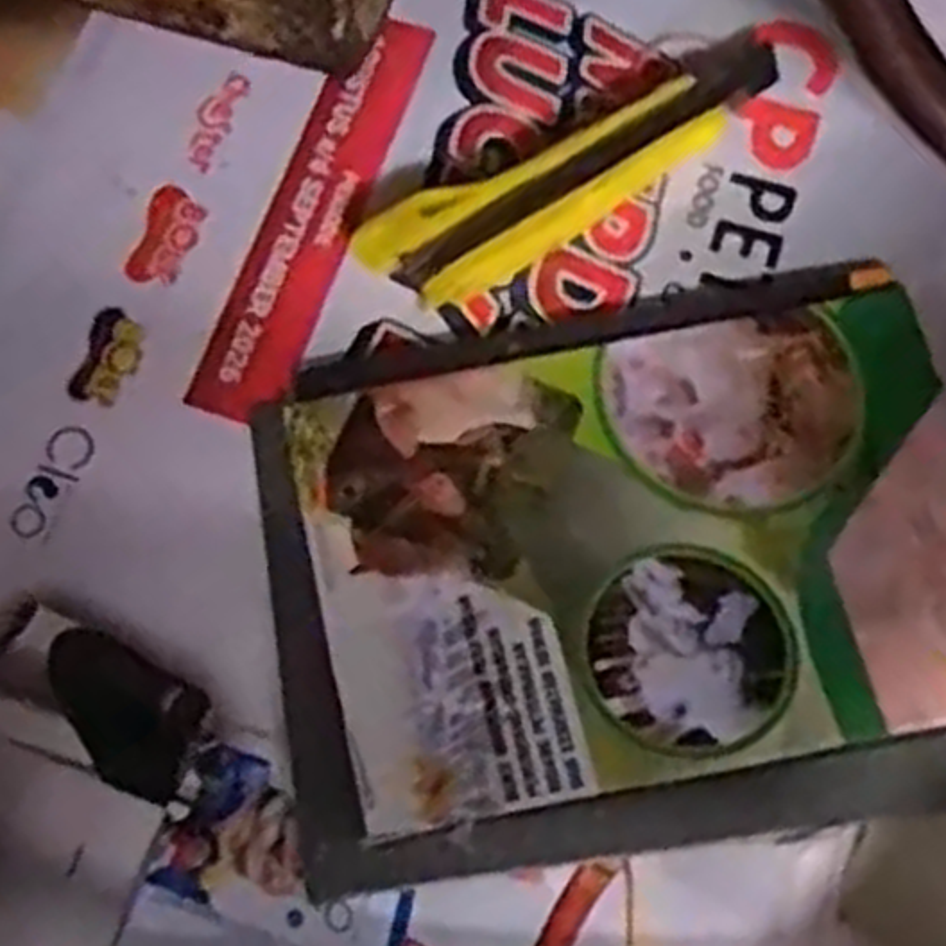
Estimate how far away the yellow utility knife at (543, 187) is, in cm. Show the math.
Opposite edges: (360, 265), (776, 57)
True size across the line of sight ≈ 16.3 cm
Size in pixels = √((776 - 360)² + (265 - 57)²) = 465 px
Focal length ≈ 1360 px
Depth = focal length × true size / size in pixels = 1360 × 16.3 / 465 = 47.7 cm
